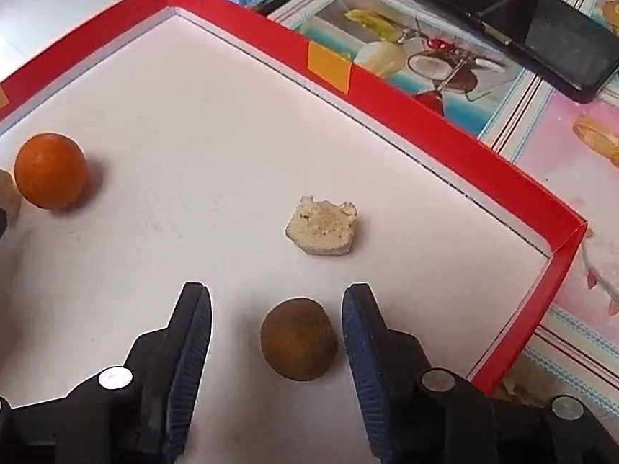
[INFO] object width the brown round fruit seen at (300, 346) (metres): 0.022
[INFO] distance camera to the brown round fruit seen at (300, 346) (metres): 0.122
